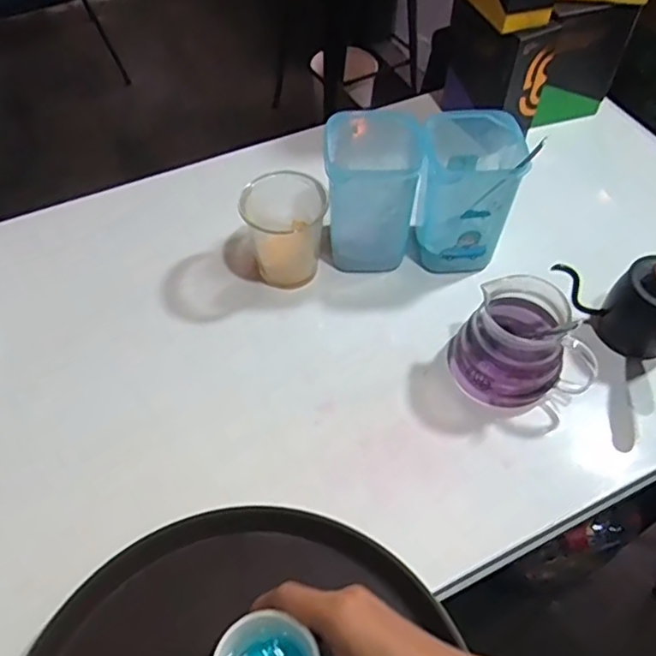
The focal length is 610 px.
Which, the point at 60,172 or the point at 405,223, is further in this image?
the point at 60,172

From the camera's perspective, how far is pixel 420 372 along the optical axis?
594 millimetres

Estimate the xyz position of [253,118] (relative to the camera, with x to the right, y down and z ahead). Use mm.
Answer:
(-259, -733, 2121)

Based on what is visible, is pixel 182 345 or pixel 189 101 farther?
pixel 189 101

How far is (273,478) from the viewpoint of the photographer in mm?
558

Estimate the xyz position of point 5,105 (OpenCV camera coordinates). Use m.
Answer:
(-1.101, -0.759, 2.069)

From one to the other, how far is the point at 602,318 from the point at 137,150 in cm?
193.2

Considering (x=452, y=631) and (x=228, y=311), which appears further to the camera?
(x=228, y=311)

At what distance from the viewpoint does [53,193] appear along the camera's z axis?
7.221 feet

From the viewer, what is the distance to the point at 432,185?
0.604 m

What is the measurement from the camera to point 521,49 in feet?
2.183

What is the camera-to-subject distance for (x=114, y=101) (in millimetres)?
2121

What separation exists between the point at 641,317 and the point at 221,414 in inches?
16.27

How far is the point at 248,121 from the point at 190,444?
1.764m

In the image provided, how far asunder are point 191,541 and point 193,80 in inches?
79.45

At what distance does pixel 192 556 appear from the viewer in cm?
49.9

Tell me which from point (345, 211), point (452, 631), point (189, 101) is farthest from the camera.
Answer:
point (189, 101)

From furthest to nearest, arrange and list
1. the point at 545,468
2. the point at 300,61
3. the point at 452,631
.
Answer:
the point at 300,61
the point at 545,468
the point at 452,631

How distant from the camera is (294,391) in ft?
1.934

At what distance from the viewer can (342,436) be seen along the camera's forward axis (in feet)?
1.854

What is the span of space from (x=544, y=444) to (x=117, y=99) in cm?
203.3

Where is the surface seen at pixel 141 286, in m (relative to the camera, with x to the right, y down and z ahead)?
(-0.205, -0.046, 0.665)

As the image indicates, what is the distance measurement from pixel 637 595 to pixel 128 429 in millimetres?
1188
